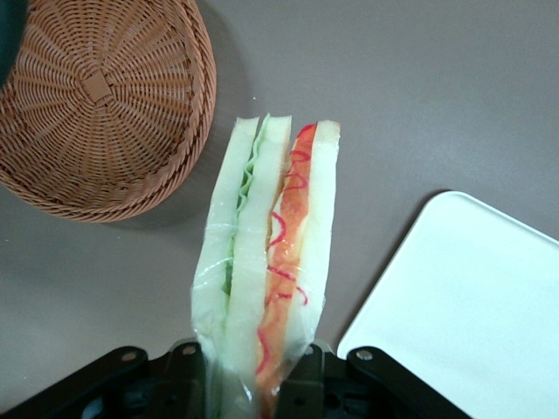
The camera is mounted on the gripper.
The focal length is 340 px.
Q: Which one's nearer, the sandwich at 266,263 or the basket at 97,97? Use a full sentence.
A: When the sandwich at 266,263 and the basket at 97,97 are compared by distance to the camera, the closer is the sandwich.
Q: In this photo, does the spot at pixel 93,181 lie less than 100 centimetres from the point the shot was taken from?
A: yes
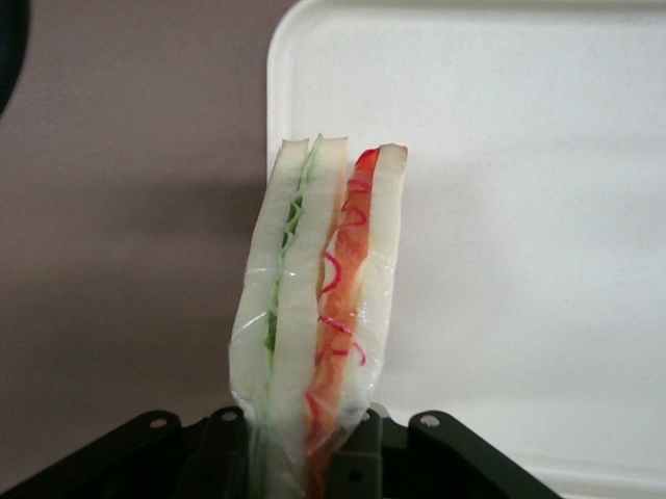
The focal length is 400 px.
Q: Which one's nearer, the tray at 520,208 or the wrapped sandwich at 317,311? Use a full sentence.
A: When the tray at 520,208 and the wrapped sandwich at 317,311 are compared by distance to the camera, the closer is the wrapped sandwich.
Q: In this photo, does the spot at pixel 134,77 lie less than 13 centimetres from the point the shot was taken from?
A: no
